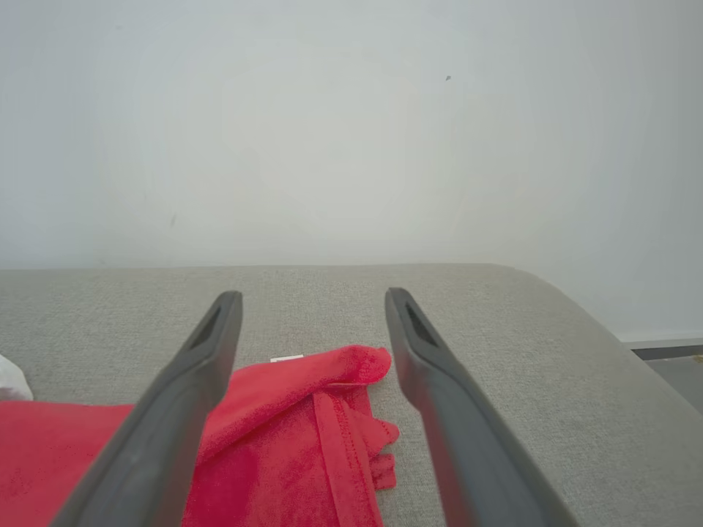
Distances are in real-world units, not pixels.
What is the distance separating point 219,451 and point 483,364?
20.6 cm

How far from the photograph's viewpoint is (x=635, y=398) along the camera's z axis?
27.4 cm

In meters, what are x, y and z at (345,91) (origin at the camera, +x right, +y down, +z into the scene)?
(-0.009, -0.216, 0.467)

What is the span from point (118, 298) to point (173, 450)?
12.36 inches

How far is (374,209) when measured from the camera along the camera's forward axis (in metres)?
0.541

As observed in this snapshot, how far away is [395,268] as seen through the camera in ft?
1.392

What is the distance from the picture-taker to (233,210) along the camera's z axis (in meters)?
0.509

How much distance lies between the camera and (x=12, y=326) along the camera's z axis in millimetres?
263

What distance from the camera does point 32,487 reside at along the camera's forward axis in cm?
13.8

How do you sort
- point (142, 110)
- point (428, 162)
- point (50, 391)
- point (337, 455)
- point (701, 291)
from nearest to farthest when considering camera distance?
point (337, 455)
point (50, 391)
point (142, 110)
point (428, 162)
point (701, 291)

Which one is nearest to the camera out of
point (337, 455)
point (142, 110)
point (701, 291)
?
point (337, 455)

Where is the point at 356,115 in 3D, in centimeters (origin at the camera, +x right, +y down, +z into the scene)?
(0.6, -19.2, 48.0)

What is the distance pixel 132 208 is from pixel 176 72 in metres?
0.188

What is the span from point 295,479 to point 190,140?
0.438 meters

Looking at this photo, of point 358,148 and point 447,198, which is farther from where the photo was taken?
point 447,198

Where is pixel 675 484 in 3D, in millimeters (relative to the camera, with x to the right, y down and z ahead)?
(197, 134, 211)

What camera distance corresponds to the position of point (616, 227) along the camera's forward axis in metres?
0.620

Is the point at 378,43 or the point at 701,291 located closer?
the point at 378,43

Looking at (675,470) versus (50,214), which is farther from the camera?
(50,214)

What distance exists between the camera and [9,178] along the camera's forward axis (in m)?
0.444

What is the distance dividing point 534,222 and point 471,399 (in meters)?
0.592

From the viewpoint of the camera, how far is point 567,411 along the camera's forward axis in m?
0.251

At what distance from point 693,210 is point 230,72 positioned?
760mm
